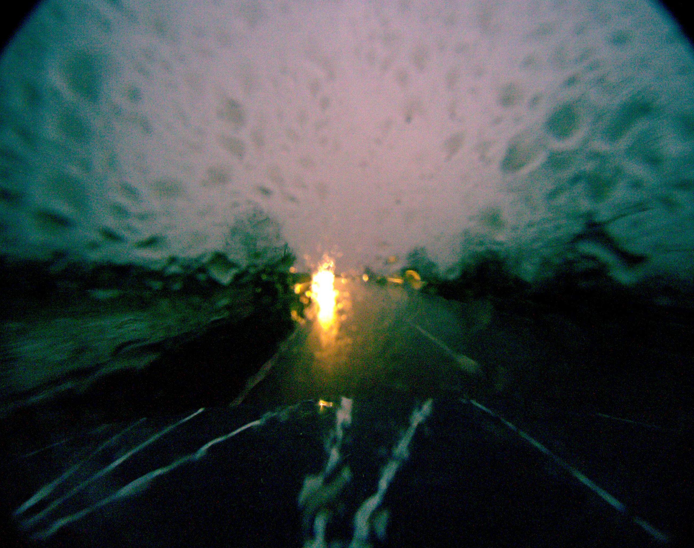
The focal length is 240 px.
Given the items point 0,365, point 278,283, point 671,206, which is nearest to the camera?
point 0,365

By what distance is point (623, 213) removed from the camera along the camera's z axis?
2019 cm

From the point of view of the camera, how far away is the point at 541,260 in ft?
124

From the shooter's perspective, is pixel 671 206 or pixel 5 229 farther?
pixel 671 206

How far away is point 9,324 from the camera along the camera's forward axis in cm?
376

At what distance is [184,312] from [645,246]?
4516cm

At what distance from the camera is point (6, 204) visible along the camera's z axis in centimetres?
534

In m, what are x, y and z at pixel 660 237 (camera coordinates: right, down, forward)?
(24.96, -2.87, 19.36)

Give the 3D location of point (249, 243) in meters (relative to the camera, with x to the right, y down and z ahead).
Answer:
(-8.20, -2.57, 20.65)

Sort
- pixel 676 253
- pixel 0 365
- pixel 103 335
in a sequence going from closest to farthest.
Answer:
pixel 0 365 < pixel 103 335 < pixel 676 253

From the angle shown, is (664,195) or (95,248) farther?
(664,195)

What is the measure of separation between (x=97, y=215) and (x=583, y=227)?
107 feet

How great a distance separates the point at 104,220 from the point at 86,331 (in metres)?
18.3

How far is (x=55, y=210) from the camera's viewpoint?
5167 millimetres

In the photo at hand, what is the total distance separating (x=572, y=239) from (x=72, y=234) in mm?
32798

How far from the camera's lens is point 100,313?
27.1m

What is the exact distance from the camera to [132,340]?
15.0m

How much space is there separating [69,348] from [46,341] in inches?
128

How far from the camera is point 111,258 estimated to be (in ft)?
20.2

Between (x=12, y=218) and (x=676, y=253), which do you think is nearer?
(x=12, y=218)

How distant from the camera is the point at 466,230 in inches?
810

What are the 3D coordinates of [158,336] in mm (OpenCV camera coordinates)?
(-12100, 4007, 15758)

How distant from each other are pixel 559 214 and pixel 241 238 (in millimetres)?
27977
